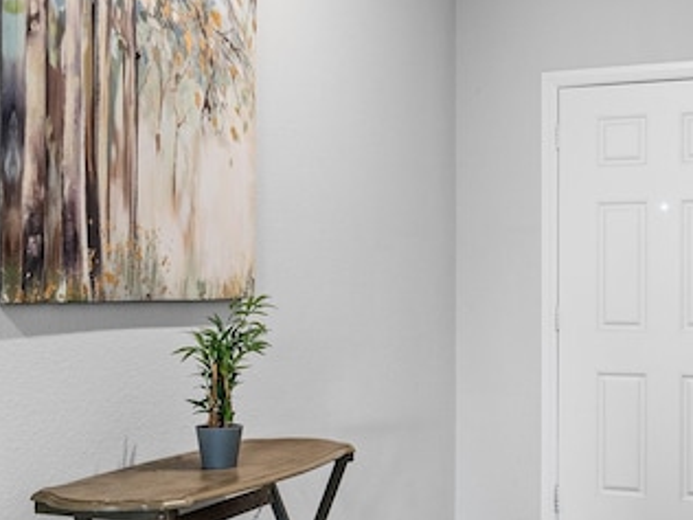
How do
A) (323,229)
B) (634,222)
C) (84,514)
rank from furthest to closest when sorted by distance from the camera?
(634,222) → (323,229) → (84,514)

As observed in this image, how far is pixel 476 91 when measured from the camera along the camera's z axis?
495cm

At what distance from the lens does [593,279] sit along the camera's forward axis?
15.5 feet

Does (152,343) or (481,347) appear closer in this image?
(152,343)

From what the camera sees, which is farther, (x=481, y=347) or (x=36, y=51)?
(x=481, y=347)

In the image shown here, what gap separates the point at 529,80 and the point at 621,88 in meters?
0.39

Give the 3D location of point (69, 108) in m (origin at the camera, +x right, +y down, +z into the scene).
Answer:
(-0.57, -0.31, 2.44)

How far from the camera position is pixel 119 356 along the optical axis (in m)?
2.68

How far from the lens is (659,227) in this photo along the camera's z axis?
4611 millimetres

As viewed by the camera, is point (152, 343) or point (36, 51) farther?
point (152, 343)

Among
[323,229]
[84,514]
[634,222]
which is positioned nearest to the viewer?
[84,514]

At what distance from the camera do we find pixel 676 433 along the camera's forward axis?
15.0 ft

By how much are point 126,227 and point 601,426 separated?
8.89ft

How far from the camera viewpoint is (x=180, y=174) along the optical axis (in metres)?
2.85

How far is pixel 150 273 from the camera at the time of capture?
107 inches

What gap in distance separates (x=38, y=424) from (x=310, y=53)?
1.66m

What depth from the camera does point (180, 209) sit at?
285 cm

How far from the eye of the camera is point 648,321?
463cm

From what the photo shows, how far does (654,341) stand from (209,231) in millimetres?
2321

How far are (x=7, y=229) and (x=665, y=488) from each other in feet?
10.4

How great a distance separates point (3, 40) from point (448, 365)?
294 centimetres

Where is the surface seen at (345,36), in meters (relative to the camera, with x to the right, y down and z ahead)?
(0.00, -0.75, 3.90)

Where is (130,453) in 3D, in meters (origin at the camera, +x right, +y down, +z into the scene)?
(-0.50, 0.45, 2.71)
